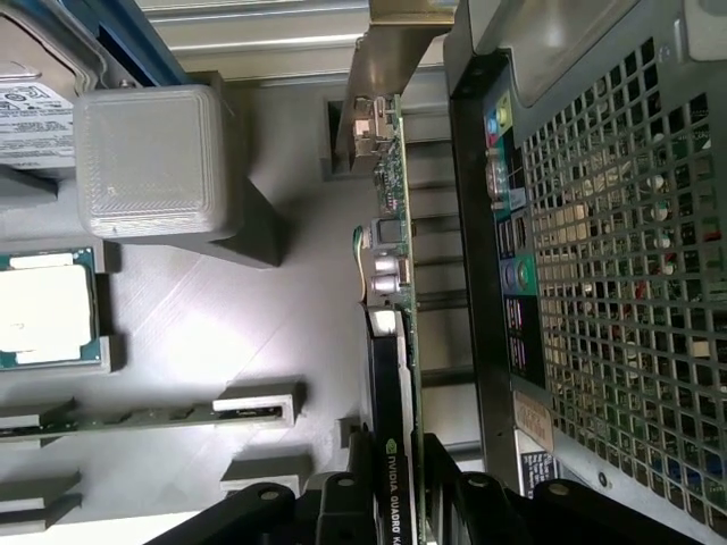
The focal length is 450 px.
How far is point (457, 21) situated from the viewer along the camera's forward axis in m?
0.203

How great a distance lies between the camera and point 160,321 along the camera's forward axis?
0.220 metres

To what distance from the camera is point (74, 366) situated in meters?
0.208

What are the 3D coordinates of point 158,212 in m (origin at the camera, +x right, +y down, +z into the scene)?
(-0.039, -0.012, 0.084)

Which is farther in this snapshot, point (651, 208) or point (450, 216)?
point (450, 216)

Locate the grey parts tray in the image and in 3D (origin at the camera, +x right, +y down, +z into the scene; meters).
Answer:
[228, 342], at (-0.066, 0.032, 0.222)

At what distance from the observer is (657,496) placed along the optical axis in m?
0.116

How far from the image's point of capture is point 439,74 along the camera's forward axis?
23.5cm

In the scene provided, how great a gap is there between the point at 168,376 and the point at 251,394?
46 mm

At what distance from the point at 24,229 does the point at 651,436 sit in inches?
10.63

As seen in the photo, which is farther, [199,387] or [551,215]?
[199,387]

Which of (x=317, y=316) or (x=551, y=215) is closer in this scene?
(x=551, y=215)

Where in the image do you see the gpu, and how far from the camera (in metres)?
[389,421], 0.133 metres

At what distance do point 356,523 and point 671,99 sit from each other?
112mm

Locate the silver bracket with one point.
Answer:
(386,68)

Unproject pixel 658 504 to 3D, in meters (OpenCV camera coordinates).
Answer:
(0.077, 0.059, 0.116)

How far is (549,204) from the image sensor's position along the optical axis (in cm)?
16.5

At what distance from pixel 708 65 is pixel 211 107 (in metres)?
0.098

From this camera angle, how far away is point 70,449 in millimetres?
215

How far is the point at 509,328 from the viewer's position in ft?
0.704
